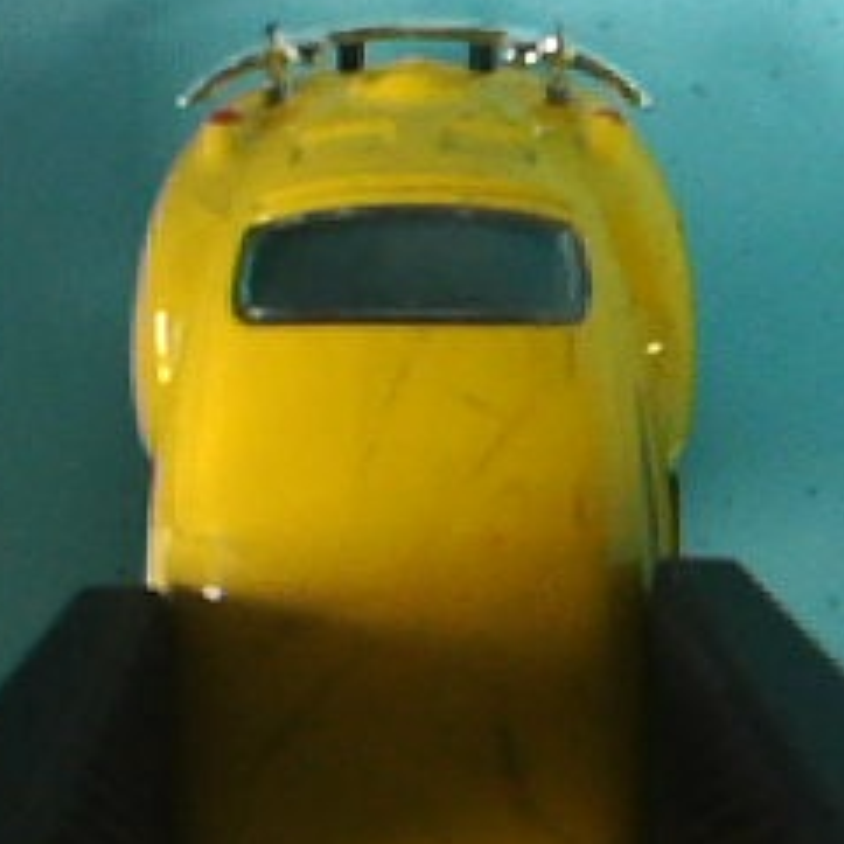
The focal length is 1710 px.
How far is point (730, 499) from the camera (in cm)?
16.7
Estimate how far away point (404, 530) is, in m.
0.109
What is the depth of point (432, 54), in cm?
17.2
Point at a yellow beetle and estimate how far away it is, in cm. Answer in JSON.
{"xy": [418, 306], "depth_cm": 11.4}
